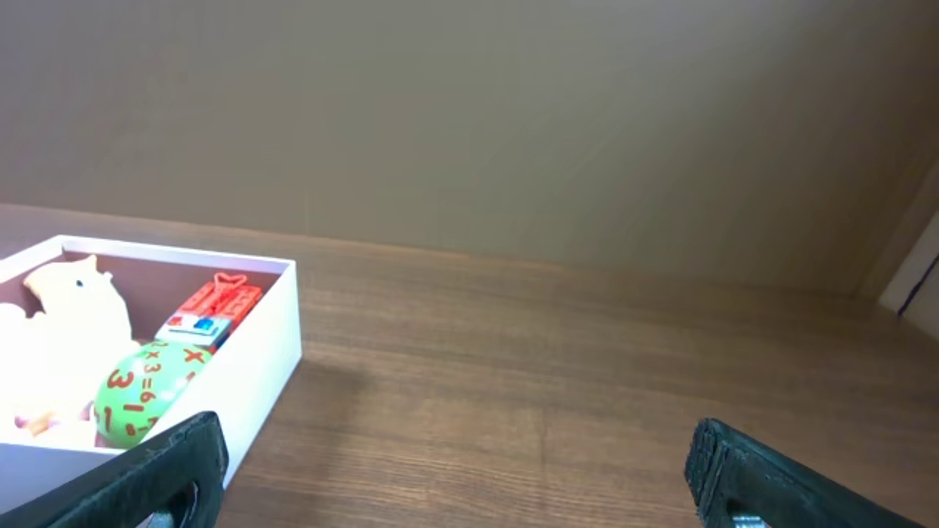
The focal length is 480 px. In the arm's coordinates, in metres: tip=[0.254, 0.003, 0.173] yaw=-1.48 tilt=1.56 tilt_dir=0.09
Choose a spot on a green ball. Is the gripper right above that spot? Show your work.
Green ball: pixel (148, 380)
Spot straight below the gripper: below the picture
Error right in the picture ≈ -0.156 m
Error up in the picture ≈ 0.123 m
Picture right, in the arm's axes = (cos(yaw), sin(yaw)) = (cos(-1.48), sin(-1.48)) = (0.091, -0.996)
Picture up, in the arm's axes = (-sin(yaw), cos(yaw)) = (0.996, 0.091)
Move = error right × picture right + error up × picture up = -0.156 × (0.091, -0.996) + 0.123 × (0.996, 0.091) = (0.108, 0.167) m
Goal = tip + move = (0.254, 0.003) + (0.108, 0.167) = (0.362, 0.170) m
Distance to move = √(0.108² + 0.167²) = 0.199 m
Lined up (within 0.02 m)? 0.199 ≥ 0.02, so no
